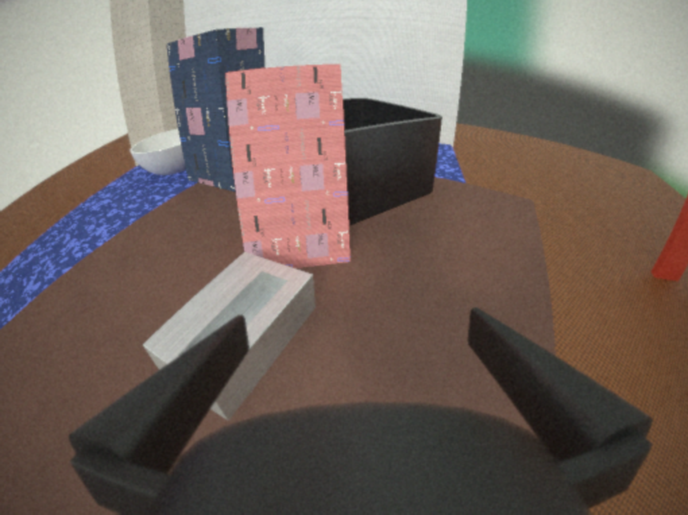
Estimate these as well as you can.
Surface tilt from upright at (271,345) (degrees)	0
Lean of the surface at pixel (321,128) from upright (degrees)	16
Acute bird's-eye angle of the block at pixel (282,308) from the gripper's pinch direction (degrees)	65
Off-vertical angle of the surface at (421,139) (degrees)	0
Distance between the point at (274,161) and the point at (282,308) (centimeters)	11
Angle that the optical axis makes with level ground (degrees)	37
